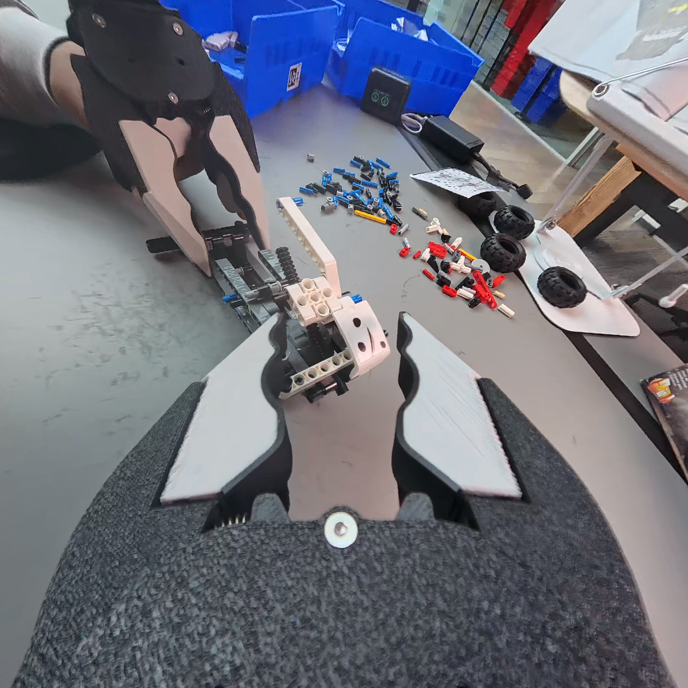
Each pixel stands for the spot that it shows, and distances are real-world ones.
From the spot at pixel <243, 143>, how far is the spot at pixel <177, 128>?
approx. 45 mm
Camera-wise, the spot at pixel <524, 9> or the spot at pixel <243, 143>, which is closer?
the spot at pixel <243, 143>
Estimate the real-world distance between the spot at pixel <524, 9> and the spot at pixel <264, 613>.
approx. 5779 mm
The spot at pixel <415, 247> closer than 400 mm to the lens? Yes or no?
yes
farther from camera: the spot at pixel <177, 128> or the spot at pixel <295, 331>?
the spot at pixel <177, 128>
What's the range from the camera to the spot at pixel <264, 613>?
approx. 42 mm
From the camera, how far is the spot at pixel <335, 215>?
approx. 335 mm
